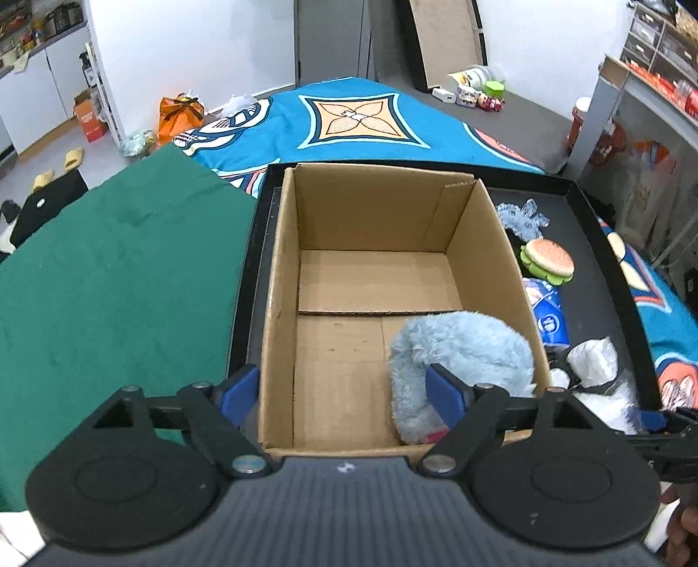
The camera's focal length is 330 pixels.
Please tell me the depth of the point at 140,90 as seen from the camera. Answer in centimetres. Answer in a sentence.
The distance from the camera to the point at 140,90 comes out to 95.9 cm.
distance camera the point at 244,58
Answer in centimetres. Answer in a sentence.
The point at 244,58 appears at a camera distance of 118.6 cm.
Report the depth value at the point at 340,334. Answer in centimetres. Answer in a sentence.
Relative to the camera, the point at 340,334 sits at a depth of 26.6 cm.
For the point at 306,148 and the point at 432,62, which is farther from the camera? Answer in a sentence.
Of the point at 306,148 and the point at 432,62, the more distant from the viewpoint is the point at 432,62.
